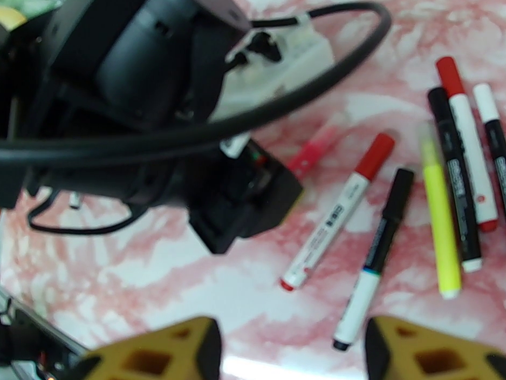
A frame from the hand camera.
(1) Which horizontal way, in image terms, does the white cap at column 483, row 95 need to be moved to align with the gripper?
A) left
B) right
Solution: A)
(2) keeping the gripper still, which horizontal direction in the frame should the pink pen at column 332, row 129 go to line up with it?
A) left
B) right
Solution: A)
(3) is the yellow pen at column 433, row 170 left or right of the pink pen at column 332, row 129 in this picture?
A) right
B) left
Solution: A)
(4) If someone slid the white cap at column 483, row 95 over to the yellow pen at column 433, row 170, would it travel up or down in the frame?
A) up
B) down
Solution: B)
